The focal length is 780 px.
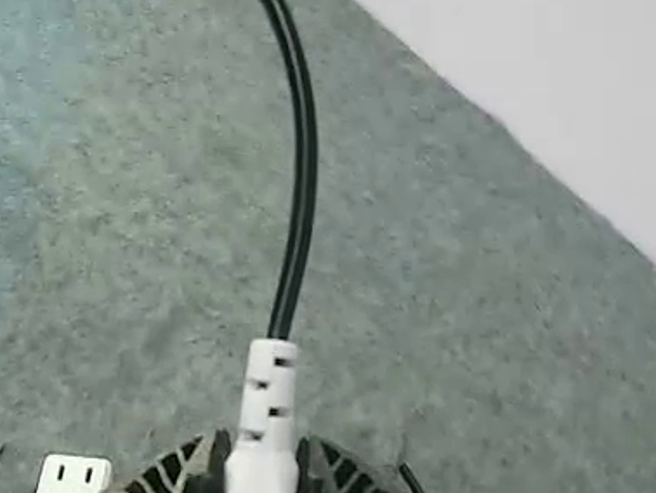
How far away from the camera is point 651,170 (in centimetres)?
50.8

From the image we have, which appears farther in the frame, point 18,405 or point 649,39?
point 649,39

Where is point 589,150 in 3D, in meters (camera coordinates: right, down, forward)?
(0.175, -0.064, 0.536)

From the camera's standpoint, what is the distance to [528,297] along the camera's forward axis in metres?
0.485

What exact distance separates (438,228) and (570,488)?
0.181 meters

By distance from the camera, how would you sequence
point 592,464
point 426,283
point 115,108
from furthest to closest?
1. point 115,108
2. point 426,283
3. point 592,464

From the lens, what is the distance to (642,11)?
47.7 centimetres

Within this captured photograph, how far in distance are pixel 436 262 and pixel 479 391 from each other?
9.1 centimetres

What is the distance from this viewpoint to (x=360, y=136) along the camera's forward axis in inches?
21.51

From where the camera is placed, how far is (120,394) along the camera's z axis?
38.7 centimetres

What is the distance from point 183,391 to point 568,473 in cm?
20.9

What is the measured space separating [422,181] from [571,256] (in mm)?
109

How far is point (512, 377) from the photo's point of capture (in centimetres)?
44.4

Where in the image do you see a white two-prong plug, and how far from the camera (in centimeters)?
(266,400), 12.2 centimeters

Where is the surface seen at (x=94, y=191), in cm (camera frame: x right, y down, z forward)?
(-13.9, -3.2, 46.7)

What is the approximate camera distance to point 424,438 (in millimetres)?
407

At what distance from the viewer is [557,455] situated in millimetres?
417

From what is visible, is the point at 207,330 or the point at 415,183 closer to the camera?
the point at 207,330
